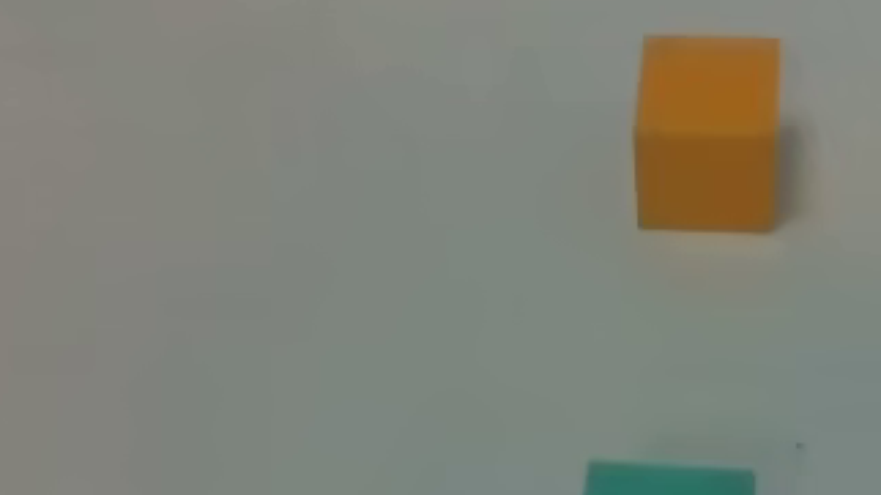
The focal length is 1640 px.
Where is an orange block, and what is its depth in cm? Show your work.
Position in the image: (709, 91)
Edge pixels: (704, 227), (710, 39)
Span in pixels = √((710 - 704)² + (227 - 39)²) = 188 px
Actual span ≈ 5.3 cm
Depth = focal length × actual span / span in pixels = 1640 × 5.3 / 188 = 46.2 cm
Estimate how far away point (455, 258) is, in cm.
48.6
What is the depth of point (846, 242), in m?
0.481
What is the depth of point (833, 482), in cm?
42.8
